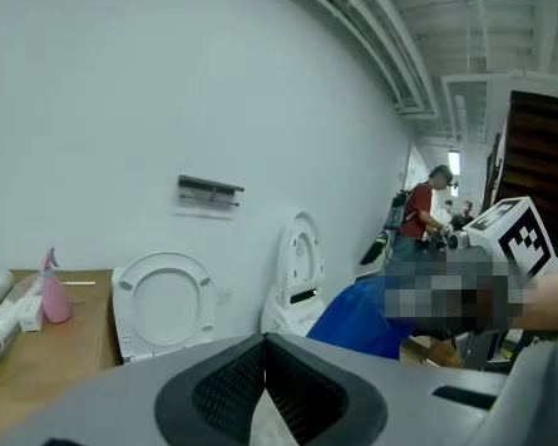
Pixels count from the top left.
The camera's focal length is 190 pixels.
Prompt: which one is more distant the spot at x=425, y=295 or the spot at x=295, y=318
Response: The spot at x=295, y=318.

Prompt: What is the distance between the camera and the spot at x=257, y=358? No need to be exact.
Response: 89 mm.

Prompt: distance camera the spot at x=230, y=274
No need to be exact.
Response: 1043 mm.

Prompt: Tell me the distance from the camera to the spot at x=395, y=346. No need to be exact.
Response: 173 mm.

